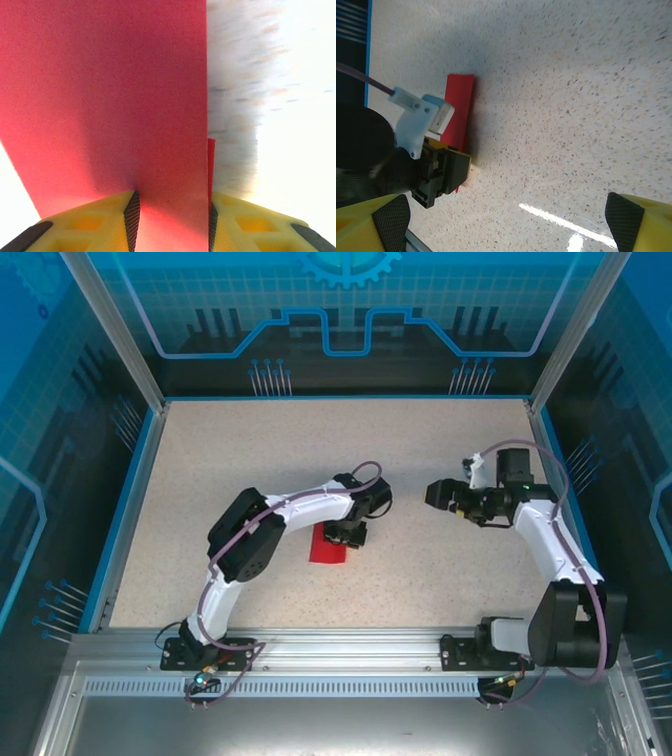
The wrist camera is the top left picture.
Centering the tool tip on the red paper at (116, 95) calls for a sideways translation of 20mm left.
